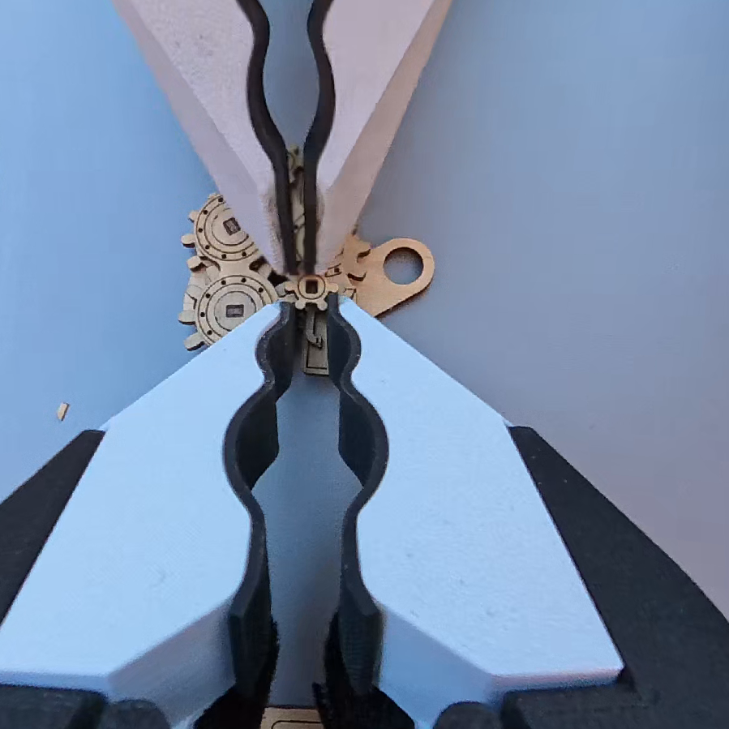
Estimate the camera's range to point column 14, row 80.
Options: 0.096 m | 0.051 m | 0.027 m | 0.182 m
0.182 m
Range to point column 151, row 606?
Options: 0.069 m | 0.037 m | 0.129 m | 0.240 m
0.069 m
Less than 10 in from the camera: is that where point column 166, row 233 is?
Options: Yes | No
Yes
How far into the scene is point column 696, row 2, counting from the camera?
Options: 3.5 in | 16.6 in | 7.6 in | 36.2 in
7.6 in
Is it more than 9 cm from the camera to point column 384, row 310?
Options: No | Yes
Yes
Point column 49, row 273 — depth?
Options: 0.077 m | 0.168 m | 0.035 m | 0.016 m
0.168 m
